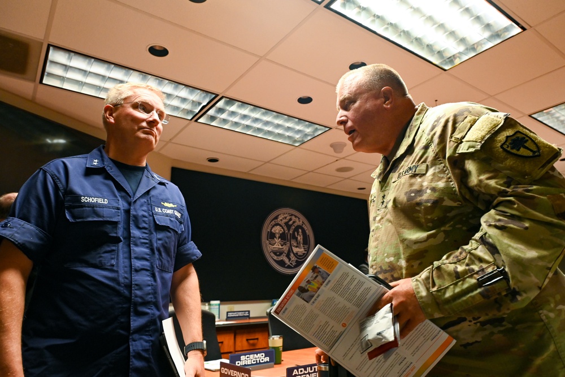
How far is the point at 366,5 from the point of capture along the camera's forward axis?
256 cm

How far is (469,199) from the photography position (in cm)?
101

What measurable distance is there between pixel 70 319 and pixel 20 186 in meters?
2.83

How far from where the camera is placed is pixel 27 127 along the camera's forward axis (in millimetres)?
3389

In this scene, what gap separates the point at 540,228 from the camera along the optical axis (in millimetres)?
850

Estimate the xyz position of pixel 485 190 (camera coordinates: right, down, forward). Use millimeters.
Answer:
(520, 4, 937)

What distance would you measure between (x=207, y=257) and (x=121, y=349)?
4.10 m

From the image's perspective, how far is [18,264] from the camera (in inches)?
41.9

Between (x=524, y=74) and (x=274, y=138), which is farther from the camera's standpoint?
(x=274, y=138)

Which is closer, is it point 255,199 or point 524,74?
point 524,74

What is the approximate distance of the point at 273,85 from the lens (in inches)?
134

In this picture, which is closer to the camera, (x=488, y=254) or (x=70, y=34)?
(x=488, y=254)

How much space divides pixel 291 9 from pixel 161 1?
0.87 m

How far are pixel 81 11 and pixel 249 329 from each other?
155 inches

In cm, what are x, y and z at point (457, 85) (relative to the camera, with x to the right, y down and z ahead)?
(164, -96, 343)

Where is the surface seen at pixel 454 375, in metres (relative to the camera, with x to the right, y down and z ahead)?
(0.47, 0.51, 1.01)

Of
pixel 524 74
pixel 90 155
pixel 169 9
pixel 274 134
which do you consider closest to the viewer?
pixel 90 155

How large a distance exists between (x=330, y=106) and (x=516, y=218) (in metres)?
3.08

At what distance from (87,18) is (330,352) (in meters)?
2.68

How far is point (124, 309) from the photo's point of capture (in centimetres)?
115

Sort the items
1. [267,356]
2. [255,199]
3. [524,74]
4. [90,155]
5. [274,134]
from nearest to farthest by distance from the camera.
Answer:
[90,155], [267,356], [524,74], [274,134], [255,199]

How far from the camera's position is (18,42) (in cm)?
277

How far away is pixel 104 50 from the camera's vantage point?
2.86 meters
